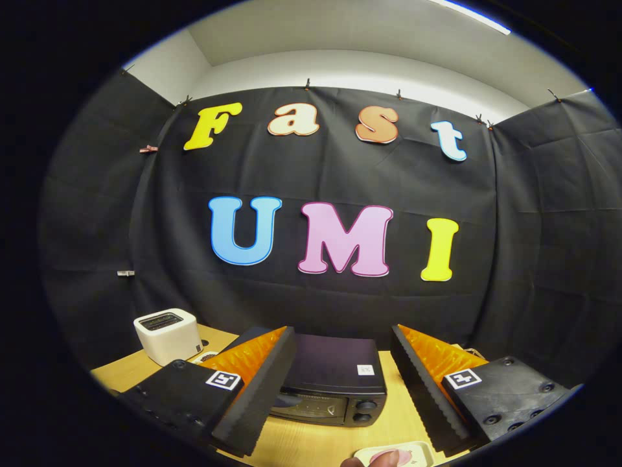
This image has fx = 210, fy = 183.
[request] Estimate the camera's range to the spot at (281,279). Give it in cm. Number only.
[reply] 84.0
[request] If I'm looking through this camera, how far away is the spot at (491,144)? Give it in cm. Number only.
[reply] 79.0
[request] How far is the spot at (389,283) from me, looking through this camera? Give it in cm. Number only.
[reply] 79.2
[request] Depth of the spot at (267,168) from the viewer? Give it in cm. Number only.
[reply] 88.8
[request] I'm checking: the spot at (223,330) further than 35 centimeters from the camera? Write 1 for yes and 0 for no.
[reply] 1
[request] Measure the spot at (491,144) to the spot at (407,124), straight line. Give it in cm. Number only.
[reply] 56.2
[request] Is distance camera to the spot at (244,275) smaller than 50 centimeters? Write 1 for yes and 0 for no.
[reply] 0
